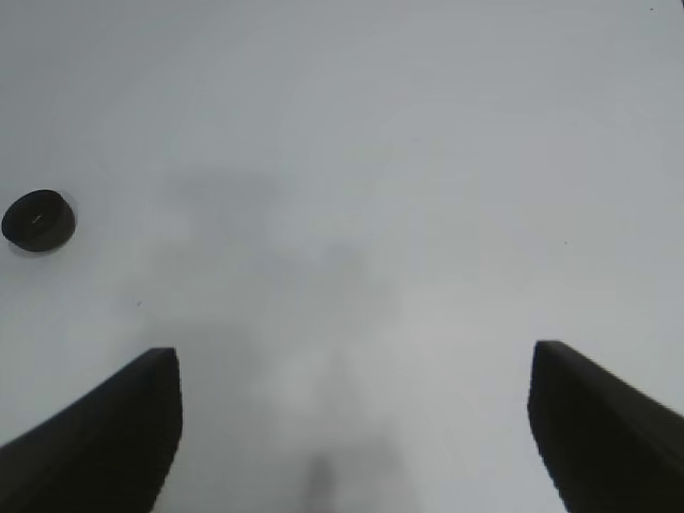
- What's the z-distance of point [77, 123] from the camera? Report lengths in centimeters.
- 45.9 centimeters
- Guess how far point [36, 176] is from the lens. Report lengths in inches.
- 17.0 inches
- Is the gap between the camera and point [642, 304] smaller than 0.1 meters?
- no
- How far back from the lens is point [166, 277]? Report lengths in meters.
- 0.382 meters
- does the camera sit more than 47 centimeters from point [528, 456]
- no
